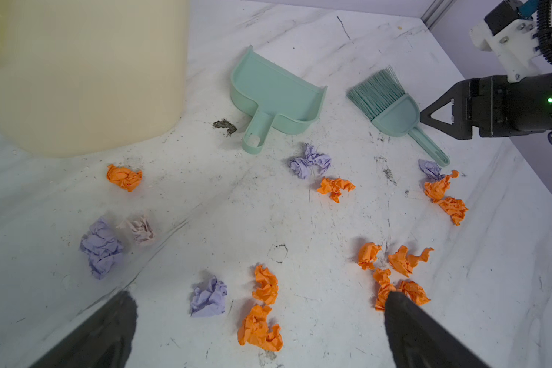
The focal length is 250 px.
How far must I push the gripper forward so the fingertips line up with the green dustpan at (270, 94)? Round it. Spell it out.
thirty-three centimetres

Left or right of the claw is the green dustpan at (270, 94)?
right

